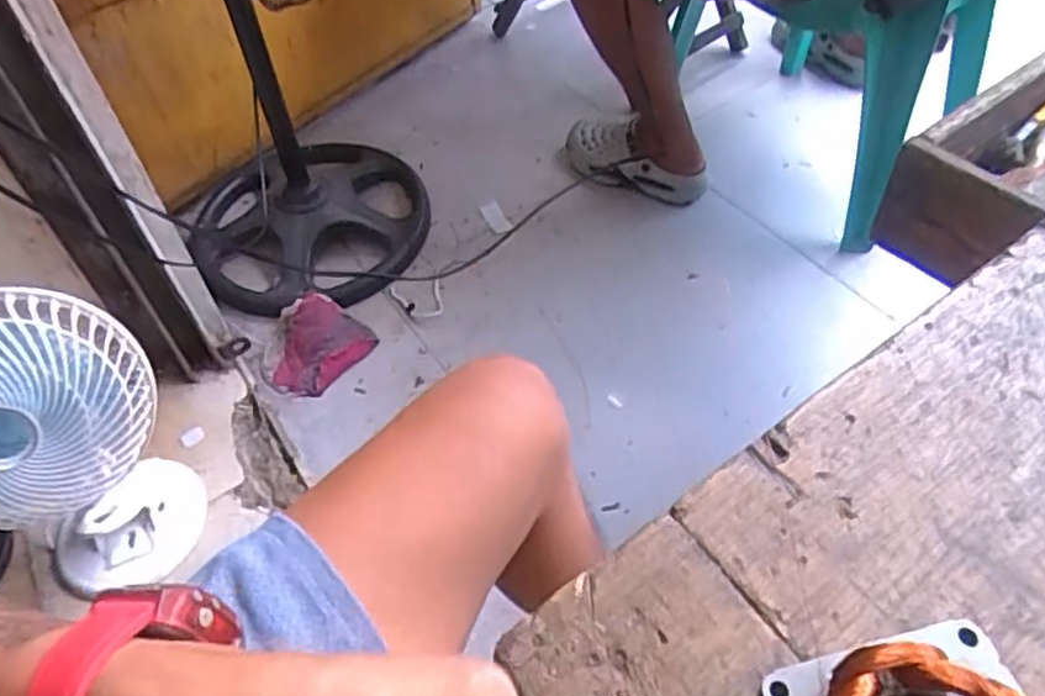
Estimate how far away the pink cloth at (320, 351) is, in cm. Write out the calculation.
Edge pixels: (271, 387), (347, 311)
Actual size ≈ 16.6 cm
Apparent size = √((347 − 271)² + (387 − 311)²) = 107 px
Focal length ≈ 750 px
Depth = focal length × actual size ÷ apparent size = 750 × 16.6 ÷ 107 = 116.4 cm
